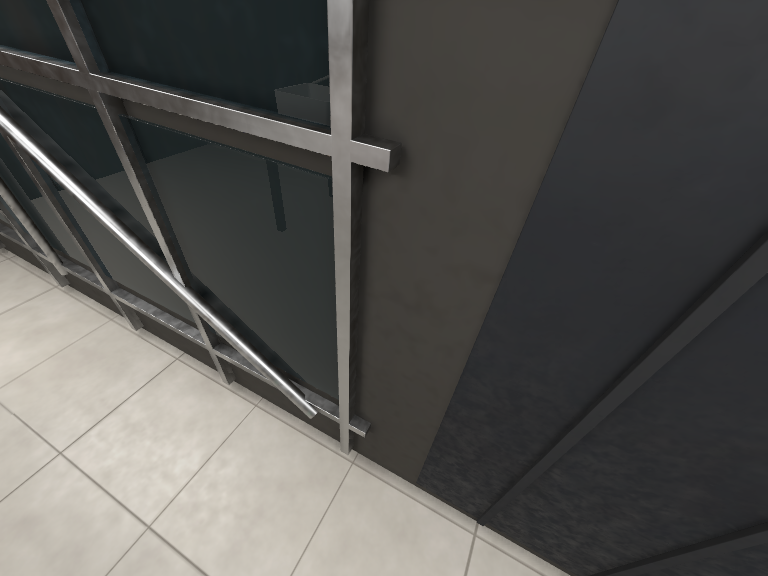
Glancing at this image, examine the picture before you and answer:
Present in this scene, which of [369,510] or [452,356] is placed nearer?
[452,356]

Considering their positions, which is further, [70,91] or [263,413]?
[263,413]

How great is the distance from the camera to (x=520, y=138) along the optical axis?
50.0 cm

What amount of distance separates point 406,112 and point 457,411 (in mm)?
827

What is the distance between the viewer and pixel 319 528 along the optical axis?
4.414ft

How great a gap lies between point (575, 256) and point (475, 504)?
1191mm

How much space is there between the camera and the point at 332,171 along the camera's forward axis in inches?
24.95

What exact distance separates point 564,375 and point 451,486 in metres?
0.857

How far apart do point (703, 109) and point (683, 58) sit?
6.6 cm

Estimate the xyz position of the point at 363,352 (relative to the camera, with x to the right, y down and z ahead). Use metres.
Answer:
(-0.066, 0.209, 1.045)

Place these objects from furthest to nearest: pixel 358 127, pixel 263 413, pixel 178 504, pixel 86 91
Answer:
pixel 263 413, pixel 178 504, pixel 86 91, pixel 358 127

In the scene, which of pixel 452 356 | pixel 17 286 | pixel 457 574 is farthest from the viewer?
pixel 17 286

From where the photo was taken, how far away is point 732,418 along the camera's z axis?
599mm

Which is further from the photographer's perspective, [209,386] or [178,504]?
[209,386]

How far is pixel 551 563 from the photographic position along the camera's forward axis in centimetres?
130.8

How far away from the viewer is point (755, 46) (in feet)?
1.137

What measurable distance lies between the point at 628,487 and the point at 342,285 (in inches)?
35.65

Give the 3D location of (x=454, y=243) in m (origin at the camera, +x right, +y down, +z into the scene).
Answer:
(0.144, -0.091, 0.660)

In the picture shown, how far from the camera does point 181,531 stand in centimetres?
130.3

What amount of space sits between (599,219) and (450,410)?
27.80 inches

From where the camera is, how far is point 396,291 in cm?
81.6

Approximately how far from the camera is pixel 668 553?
35.76 inches

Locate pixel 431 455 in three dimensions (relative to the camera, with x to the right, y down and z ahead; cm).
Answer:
(18.2, 64.0, 123.2)
